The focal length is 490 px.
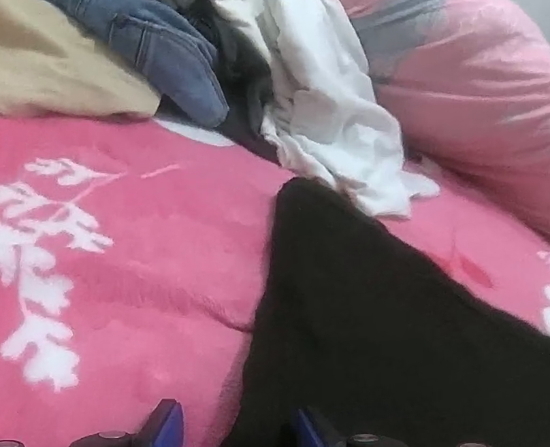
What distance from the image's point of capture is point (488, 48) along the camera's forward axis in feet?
1.999

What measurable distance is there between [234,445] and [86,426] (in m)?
0.048

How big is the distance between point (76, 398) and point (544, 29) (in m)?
2.768

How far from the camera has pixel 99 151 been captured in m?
0.313

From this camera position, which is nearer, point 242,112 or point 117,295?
point 117,295

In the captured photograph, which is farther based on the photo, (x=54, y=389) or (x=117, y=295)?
(x=117, y=295)

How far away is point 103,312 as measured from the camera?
0.591 ft

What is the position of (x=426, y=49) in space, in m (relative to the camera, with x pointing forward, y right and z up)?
(0.613, 0.203, 0.238)

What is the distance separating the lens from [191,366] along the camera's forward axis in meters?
0.180

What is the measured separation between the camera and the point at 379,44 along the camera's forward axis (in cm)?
62.1

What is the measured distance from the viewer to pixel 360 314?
258 millimetres

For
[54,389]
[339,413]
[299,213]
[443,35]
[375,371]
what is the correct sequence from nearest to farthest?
[54,389], [339,413], [375,371], [299,213], [443,35]

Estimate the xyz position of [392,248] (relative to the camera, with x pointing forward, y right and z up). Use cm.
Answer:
(35.1, 8.6, -1.7)

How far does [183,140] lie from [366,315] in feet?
0.714

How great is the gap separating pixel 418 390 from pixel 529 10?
263.1 cm

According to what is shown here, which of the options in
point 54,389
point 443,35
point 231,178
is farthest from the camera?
point 443,35

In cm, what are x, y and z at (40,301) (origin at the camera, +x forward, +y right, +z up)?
(16.7, -8.8, -2.7)

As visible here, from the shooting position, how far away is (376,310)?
0.877 ft

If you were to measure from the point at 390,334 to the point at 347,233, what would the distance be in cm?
9.5

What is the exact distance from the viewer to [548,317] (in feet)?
1.595

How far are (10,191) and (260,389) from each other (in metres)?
0.152

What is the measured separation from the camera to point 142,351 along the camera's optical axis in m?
0.174

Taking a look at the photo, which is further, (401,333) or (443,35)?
(443,35)
